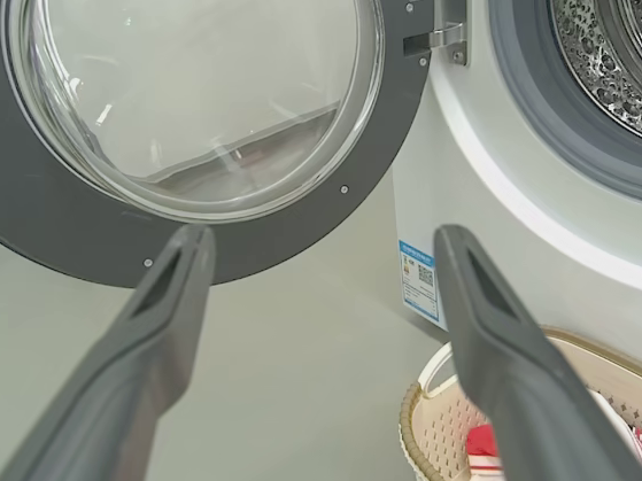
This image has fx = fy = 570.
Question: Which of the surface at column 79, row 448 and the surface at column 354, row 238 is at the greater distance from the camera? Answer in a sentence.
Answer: That would be the surface at column 354, row 238.

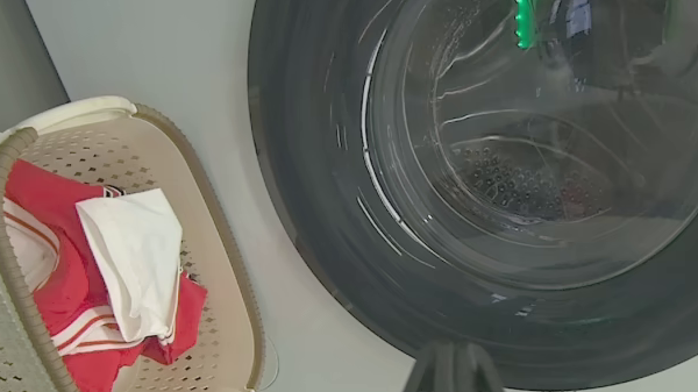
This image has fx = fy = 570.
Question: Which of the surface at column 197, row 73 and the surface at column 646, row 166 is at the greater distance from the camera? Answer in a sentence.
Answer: That would be the surface at column 197, row 73.

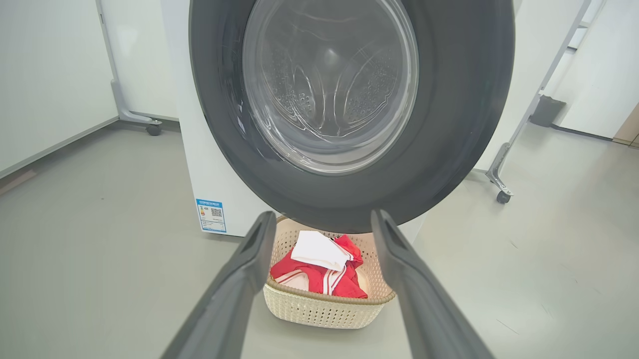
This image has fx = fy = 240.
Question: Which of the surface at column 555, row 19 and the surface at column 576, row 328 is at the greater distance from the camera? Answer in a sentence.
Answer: That would be the surface at column 555, row 19.

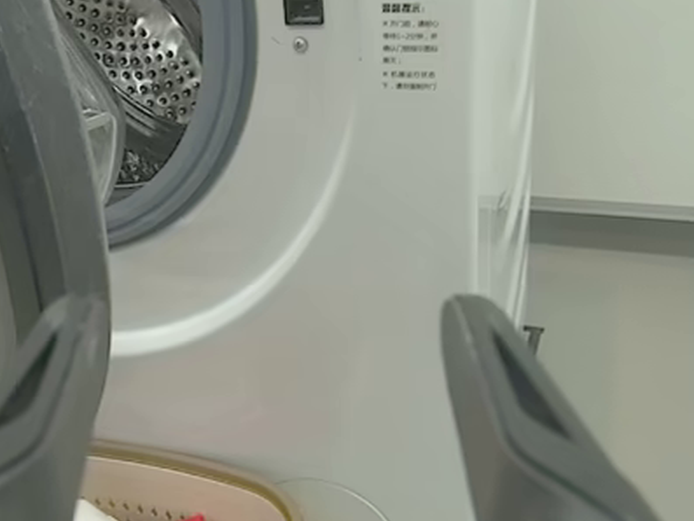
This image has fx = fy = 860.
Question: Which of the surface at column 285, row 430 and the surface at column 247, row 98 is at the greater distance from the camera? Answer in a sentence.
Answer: That would be the surface at column 285, row 430.

